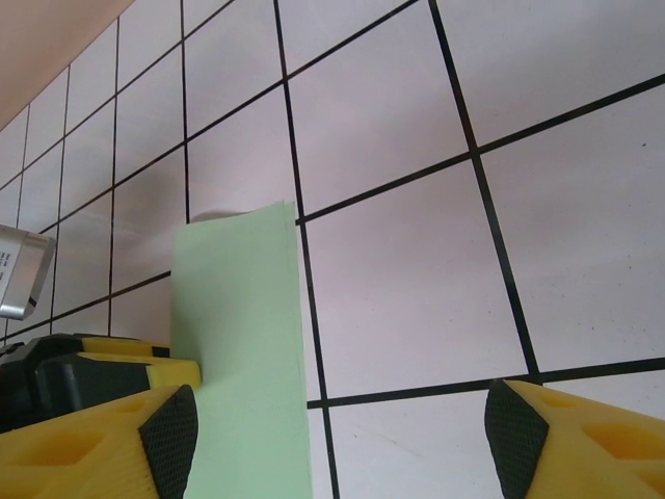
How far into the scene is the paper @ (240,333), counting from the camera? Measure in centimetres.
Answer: 24.7
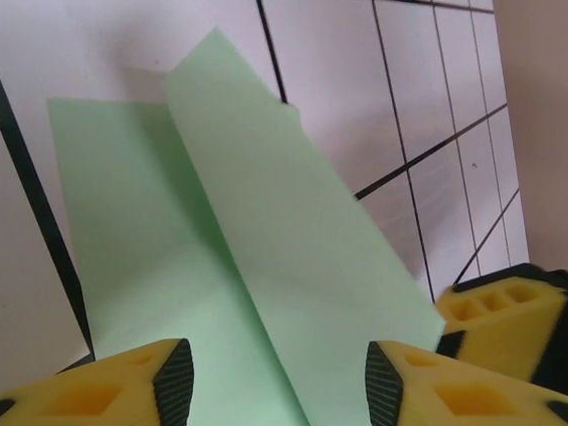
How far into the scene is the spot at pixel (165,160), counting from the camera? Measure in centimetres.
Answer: 11.9
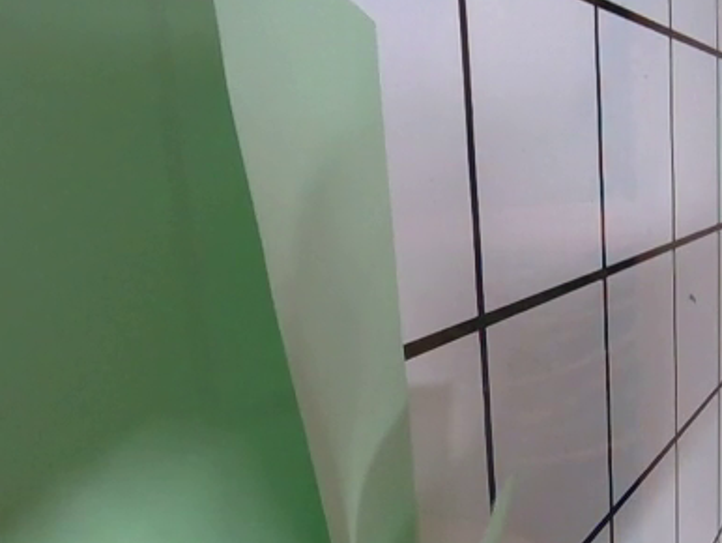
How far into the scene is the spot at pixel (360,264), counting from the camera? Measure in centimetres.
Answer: 16.4
